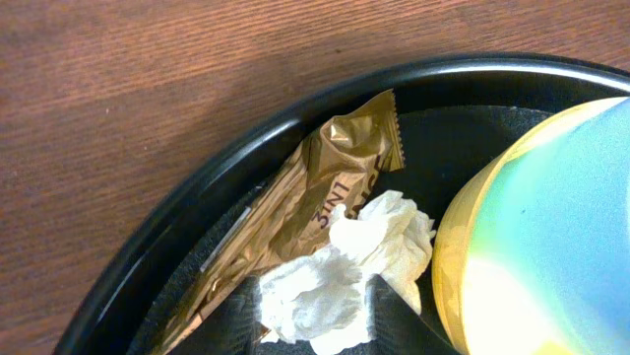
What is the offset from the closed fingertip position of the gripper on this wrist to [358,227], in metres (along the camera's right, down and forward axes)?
(0.015, -0.018, 0.011)

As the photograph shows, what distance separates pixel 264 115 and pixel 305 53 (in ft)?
0.125

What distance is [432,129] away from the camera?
0.146 meters

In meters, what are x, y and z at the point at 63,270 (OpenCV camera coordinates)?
(-0.105, 0.038, 0.131)

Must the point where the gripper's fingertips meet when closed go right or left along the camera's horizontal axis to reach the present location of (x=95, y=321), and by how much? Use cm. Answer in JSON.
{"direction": "left", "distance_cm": 7.5}

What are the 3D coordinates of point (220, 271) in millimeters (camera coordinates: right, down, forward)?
(-35, 34, 116)

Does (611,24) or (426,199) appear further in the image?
(611,24)

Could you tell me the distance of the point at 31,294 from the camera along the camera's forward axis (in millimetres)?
129

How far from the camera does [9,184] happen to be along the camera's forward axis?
0.137 meters

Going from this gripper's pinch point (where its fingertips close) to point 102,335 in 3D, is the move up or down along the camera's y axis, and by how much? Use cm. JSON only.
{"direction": "down", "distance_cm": 2.2}

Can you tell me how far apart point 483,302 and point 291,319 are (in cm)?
5.7

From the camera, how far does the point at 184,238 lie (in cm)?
12.3

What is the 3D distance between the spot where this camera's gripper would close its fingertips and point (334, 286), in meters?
0.010

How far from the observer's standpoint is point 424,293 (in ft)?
0.432

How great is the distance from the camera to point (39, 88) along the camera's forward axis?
0.145 metres

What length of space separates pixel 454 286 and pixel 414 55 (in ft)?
0.380

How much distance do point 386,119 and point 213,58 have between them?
89 millimetres

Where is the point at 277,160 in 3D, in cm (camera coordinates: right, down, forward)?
(-1.6, -0.7, 12.9)

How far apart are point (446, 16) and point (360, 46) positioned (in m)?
0.051

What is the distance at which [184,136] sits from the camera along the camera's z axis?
14.6cm

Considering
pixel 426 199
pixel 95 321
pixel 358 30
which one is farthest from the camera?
pixel 358 30

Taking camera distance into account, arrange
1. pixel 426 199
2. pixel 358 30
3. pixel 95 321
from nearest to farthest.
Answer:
pixel 95 321, pixel 426 199, pixel 358 30

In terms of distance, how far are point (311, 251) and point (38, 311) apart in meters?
0.116

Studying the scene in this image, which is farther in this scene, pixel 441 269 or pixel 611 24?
pixel 611 24

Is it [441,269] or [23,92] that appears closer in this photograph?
[441,269]

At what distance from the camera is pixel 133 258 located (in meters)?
0.114

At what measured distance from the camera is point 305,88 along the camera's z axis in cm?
15.4
